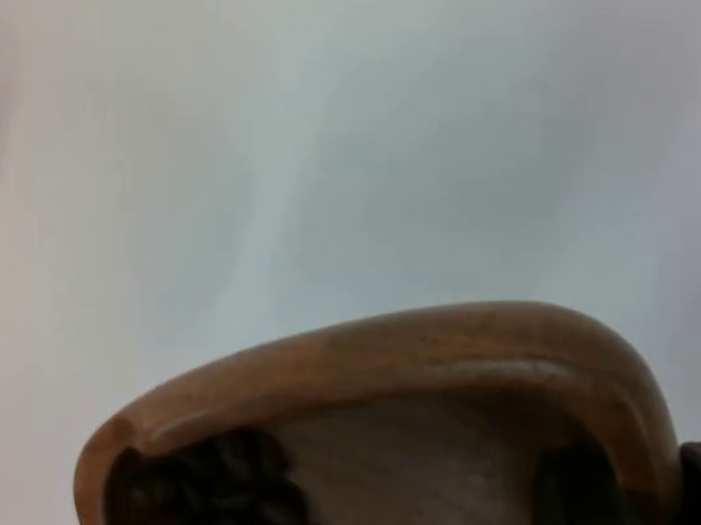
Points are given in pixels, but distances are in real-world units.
(1) Judging from the image, how far is the spot at (665, 191) from the spot at (139, 83)? Answer in a sentence.
Solution: They're about 20.9 cm apart.
(2) For the log: distance between the spot at (166, 116) and the spot at (171, 352)? Tell me briefly.
Solution: roughly 9.7 cm
(3) Please tell me the depth of the spot at (193, 20) as seen from the camera. Tell me briefly.
Solution: 31.9 cm, roughly.
(4) What's the distance from my viewpoint to the spot at (166, 116)? Answer in a sentence.
Solution: The camera is 31.7 cm from the spot at (166, 116).
(5) Estimate how far from the lens the spot at (171, 352) is. Tell me briefly.
Solution: Depth: 30.8 cm.
(6) How far into the scene is the spot at (139, 83), counting from the camera? Tell me briefly.
Solution: 32.1 cm, roughly.
(7) How far away from the viewer does the spot at (311, 317) sit? Answer in a sentence.
Solution: Its depth is about 29.9 cm.
